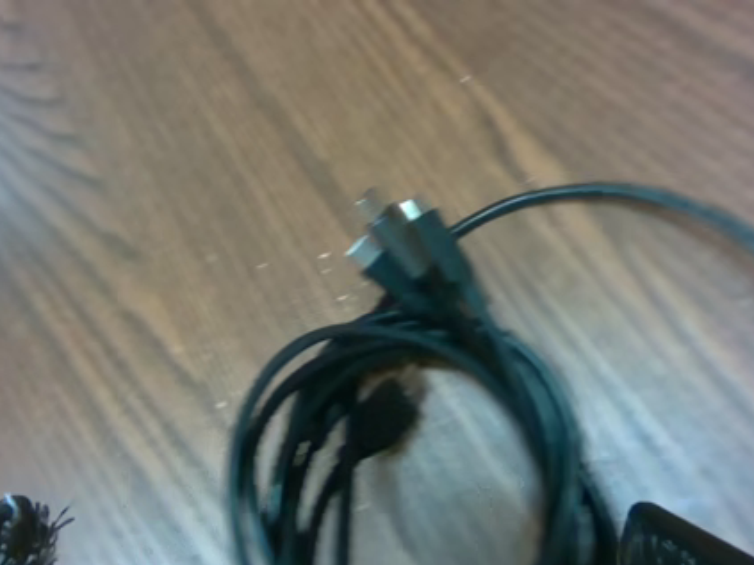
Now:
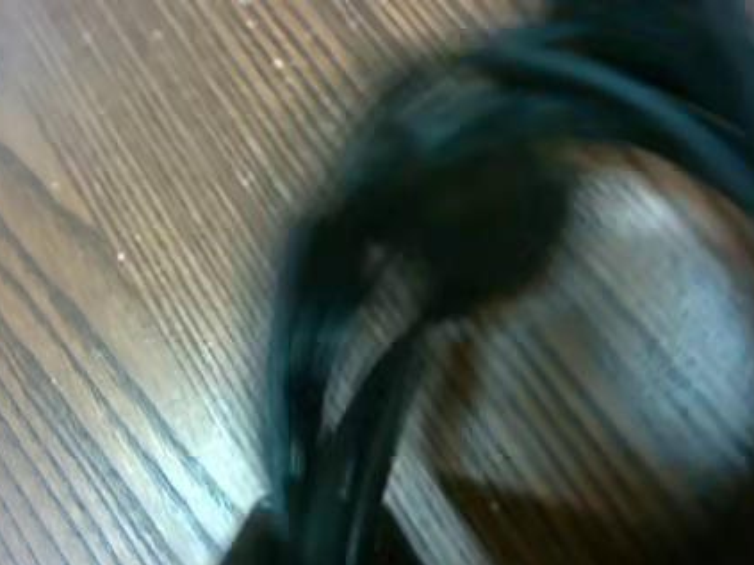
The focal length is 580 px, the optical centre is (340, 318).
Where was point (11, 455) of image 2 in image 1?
[110, 542]
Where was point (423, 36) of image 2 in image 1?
hidden
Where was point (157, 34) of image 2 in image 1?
[263, 266]
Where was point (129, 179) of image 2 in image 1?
[231, 354]
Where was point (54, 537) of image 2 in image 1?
out of view
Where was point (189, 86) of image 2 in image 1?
[281, 302]
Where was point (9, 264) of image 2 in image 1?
[130, 400]
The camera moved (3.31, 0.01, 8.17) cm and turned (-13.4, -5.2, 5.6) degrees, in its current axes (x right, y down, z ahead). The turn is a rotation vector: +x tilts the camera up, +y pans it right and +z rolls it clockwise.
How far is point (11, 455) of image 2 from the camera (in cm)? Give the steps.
Same point in image 1: (110, 542)
Lens distortion: small
With the camera's turn undone = (110, 542) rotated by (13.4, 5.2, -5.6) degrees = (195, 409)
Shift in x = 195 - 11 = 184 px
Pixels from centre = 195 - 340 = -145 px
Depth = (focal length * move right - pixels from centre * move ahead) / shift = (580 * 3.31 - (-145) * 8.17) / 184 = (1919.8 - (-1184.65)) / 184 = 3104.45 / 184 = 16.9 cm
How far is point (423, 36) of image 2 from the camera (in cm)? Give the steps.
Same point in image 1: hidden, so can't triangulate
Estimated depth: about 12.8 cm
